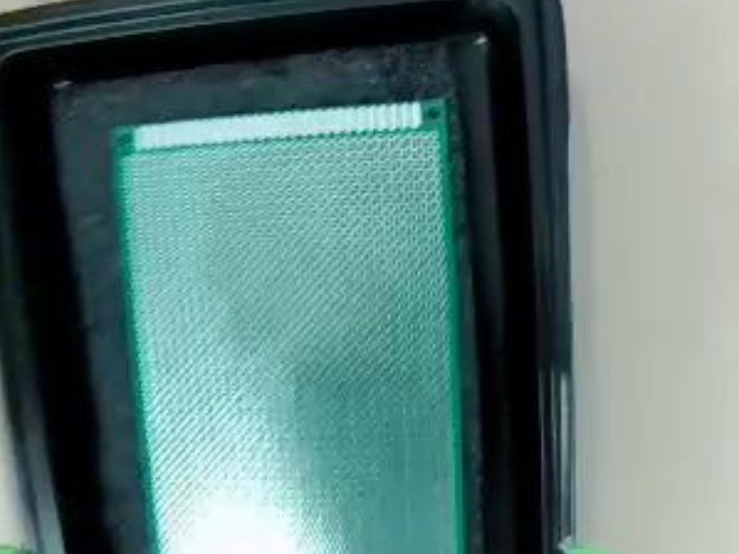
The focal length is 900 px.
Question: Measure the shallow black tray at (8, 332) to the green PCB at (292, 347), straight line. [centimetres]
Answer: 6.9 cm

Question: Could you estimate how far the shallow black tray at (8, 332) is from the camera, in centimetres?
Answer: 20.1 cm

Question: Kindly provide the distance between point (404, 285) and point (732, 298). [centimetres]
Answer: 8.6 cm

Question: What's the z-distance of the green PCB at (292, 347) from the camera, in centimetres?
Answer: 21.4 cm

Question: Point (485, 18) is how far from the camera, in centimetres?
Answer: 18.9 cm

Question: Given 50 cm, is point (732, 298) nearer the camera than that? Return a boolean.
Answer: True

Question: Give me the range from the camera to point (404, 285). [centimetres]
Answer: 21.1 cm

